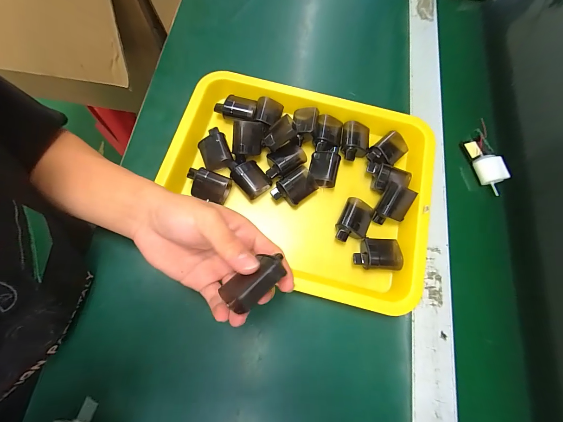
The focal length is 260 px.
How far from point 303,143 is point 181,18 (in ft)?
1.074

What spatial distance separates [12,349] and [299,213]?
1.043ft

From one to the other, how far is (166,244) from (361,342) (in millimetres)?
242

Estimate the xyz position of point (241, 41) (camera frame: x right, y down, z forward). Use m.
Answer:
(-0.066, -0.281, 0.436)

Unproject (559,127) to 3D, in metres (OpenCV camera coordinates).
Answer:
(1.579, -0.475, 1.488)

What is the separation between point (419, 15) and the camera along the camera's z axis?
0.468 m

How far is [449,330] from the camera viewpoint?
1.017ft

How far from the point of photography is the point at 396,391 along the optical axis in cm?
28.3

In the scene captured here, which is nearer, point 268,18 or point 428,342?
point 428,342

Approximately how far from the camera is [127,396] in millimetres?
271

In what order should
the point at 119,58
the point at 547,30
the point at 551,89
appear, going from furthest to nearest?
1. the point at 551,89
2. the point at 547,30
3. the point at 119,58

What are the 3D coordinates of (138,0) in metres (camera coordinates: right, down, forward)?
(-0.210, -0.311, 0.387)

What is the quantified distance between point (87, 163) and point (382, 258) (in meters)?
0.335

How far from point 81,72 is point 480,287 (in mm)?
1157

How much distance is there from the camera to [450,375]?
29.5 cm

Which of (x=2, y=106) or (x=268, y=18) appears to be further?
(x=268, y=18)

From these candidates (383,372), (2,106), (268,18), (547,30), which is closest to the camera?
(2,106)

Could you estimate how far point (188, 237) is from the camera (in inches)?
7.99

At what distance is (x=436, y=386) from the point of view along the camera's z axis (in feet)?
0.951

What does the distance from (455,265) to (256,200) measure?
35.51 inches

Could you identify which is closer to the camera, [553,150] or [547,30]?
[547,30]

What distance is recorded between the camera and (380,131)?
0.375 metres

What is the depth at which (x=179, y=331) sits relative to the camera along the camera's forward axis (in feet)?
1.008
